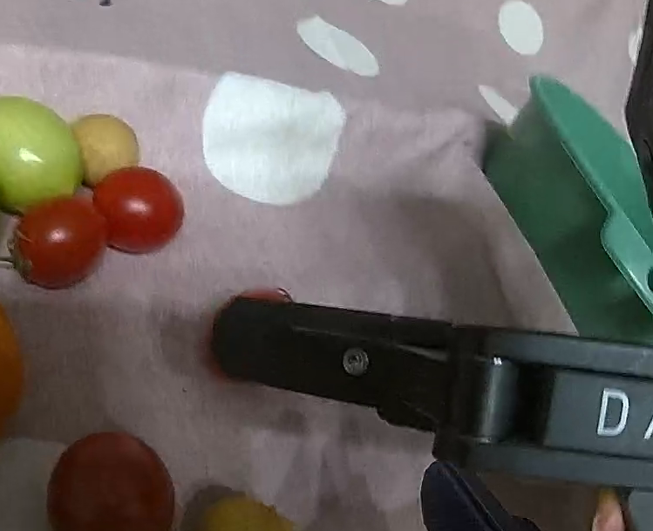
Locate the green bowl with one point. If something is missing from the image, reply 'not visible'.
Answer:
(x=583, y=215)
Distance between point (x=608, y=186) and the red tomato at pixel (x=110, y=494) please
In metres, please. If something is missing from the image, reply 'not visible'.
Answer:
I get 0.403 m.
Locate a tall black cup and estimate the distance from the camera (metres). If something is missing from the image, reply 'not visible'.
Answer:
not visible
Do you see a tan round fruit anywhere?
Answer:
yes
